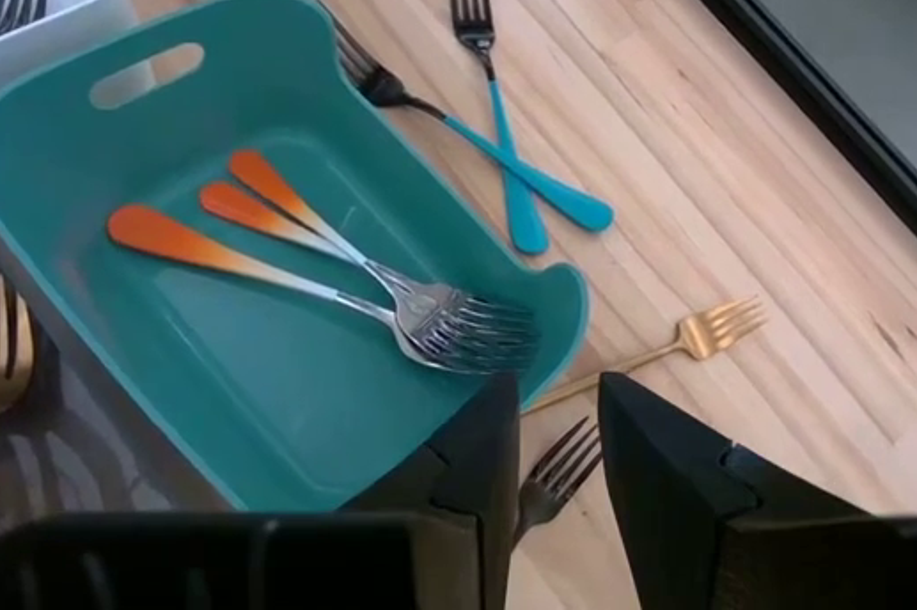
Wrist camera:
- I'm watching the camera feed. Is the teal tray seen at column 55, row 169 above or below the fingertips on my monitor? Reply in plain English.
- The teal tray seen at column 55, row 169 appears above the fingertips in the photo.
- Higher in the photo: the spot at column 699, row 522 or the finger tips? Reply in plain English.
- In the photo, the finger tips appear higher than the spot at column 699, row 522.
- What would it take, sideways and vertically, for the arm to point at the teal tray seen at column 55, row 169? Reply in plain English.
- Move the gripper 19.0 centimeters left and 2.3 centimeters up.
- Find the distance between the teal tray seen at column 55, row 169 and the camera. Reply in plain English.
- The depth is 22.4 centimeters.
